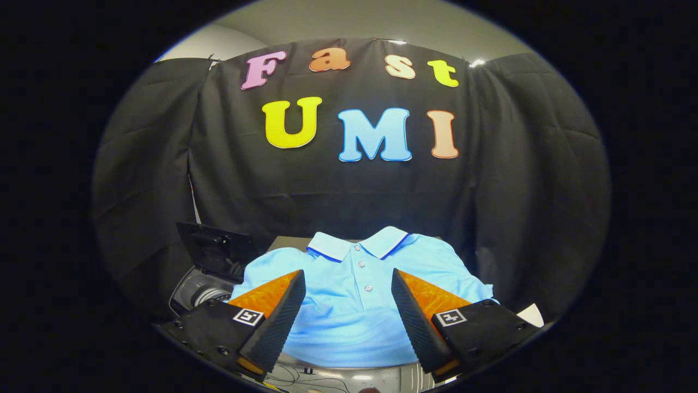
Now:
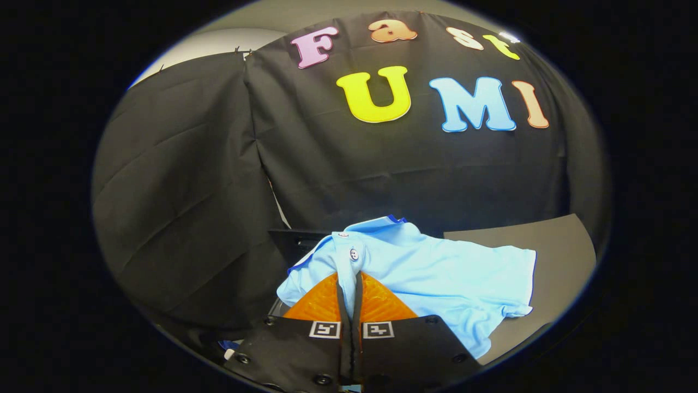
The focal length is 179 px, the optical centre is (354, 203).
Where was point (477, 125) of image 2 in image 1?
[371, 156]
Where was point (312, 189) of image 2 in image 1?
[223, 200]
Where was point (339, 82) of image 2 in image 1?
[264, 107]
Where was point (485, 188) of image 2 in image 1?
[376, 214]
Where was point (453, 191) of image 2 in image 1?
[343, 215]
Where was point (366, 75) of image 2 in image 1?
[287, 104]
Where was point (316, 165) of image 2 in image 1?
[229, 179]
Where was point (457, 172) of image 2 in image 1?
[347, 197]
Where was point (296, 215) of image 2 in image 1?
[209, 221]
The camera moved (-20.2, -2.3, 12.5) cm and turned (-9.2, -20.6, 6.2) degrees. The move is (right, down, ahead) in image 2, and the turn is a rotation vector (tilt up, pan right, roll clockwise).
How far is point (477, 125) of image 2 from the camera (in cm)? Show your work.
Same point in image 1: (371, 156)
Lens distortion: too large to triangulate
Depth ~ 55.9 cm
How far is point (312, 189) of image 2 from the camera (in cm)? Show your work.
Same point in image 1: (223, 200)
Lens distortion: too large to triangulate
Depth ~ 88.4 cm
